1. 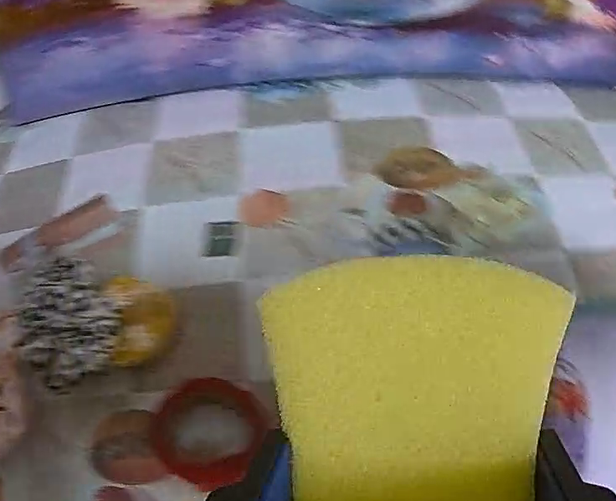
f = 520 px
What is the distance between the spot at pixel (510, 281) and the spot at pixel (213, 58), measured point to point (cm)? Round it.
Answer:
33 centimeters
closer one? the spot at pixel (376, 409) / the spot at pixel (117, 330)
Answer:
the spot at pixel (376, 409)
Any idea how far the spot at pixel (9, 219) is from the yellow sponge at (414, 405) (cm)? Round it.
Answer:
34 centimeters
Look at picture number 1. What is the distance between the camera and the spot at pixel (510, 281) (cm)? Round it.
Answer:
11 centimeters
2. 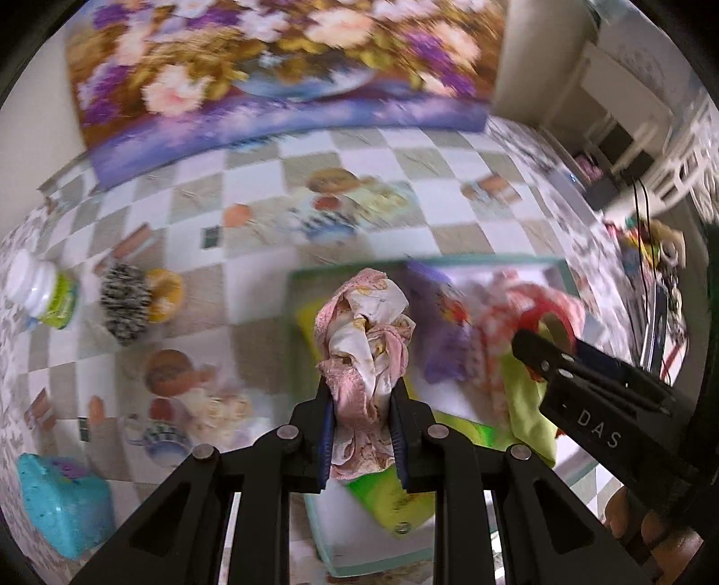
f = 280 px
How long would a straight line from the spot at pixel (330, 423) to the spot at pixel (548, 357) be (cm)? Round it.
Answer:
11 centimeters
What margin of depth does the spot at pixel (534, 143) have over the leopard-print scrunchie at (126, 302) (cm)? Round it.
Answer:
22 centimeters
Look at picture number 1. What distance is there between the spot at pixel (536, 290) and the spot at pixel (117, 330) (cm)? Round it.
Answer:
21 centimeters
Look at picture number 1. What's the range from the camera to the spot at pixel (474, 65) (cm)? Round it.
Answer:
39 centimeters
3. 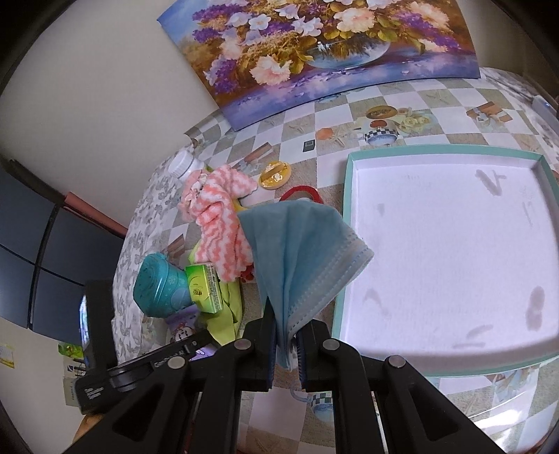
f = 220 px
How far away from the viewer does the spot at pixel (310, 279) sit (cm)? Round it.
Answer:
11 centimeters
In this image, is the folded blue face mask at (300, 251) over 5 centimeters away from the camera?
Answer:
yep
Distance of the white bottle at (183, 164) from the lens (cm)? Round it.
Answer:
31 centimeters
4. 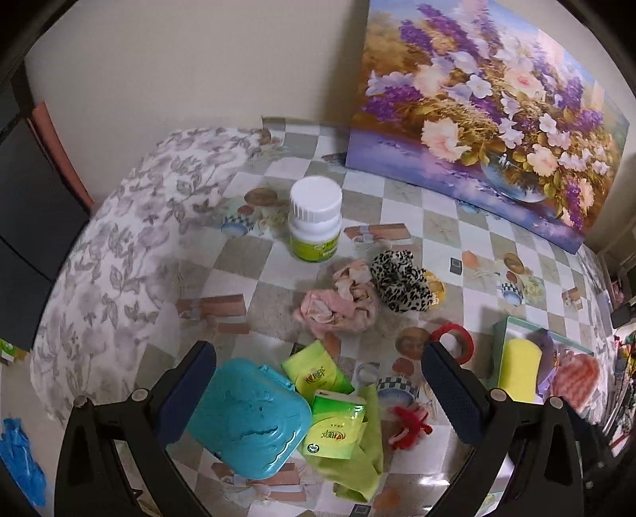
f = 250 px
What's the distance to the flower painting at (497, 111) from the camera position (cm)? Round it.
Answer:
24 centimeters
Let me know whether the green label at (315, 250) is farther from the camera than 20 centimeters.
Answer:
yep
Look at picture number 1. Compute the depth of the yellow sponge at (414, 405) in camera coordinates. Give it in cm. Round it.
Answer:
10 centimeters
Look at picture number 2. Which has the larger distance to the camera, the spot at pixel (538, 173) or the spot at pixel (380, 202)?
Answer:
the spot at pixel (538, 173)
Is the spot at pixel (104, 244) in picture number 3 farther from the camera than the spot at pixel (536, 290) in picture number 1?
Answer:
yep
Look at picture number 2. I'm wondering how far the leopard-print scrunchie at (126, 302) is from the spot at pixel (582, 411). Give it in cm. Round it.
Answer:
29 centimeters
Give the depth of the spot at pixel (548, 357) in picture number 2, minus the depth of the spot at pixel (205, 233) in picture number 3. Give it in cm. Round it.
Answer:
-17 centimeters
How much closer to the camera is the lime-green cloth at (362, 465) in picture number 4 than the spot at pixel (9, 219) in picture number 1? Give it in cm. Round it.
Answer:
15 centimeters
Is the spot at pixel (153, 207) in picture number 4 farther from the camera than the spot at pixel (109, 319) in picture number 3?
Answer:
yep
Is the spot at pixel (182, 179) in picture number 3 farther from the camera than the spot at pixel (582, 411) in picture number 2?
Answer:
yep
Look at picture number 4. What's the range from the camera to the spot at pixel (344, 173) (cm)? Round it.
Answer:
39 centimeters
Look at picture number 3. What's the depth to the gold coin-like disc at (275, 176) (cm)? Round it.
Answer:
30 centimeters
